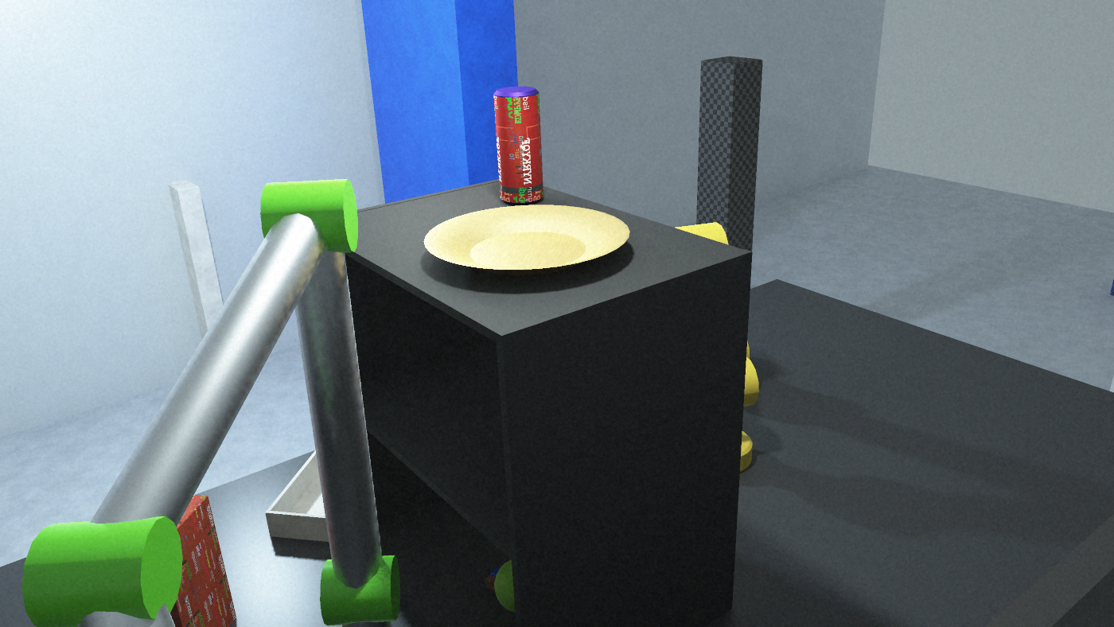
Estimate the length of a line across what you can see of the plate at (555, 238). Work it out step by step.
Real span ≈ 20.3 cm
Edges: (425, 245), (628, 235)
Apparent span = √((628 - 425)² + (245 - 235)²) = 203 px
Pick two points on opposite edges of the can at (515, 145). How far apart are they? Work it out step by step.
Real span ≈ 5.0 cm
Edges: (497, 146), (540, 145)
Apparent span = √((540 - 497)² + (146 - 145)²) = 43 px
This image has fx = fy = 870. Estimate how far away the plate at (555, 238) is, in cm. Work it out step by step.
Distance = focal length · real span / apparent span = 870 · 20.3 / 203 = 87.0 cm
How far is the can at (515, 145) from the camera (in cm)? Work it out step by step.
Distance = focal length · real span / apparent span = 870 · 5.0 / 43 = 101.2 cm
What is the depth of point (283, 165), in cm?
315.6
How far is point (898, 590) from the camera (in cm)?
106.3
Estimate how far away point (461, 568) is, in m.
1.115
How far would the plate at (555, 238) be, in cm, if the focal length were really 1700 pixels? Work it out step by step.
Distance = focal length · real span / apparent span = 1700 · 20.3 / 203 = 170.0 cm
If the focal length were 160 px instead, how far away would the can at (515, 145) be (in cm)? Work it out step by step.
Distance = focal length · real span / apparent span = 160 · 5.0 / 43 = 18.6 cm
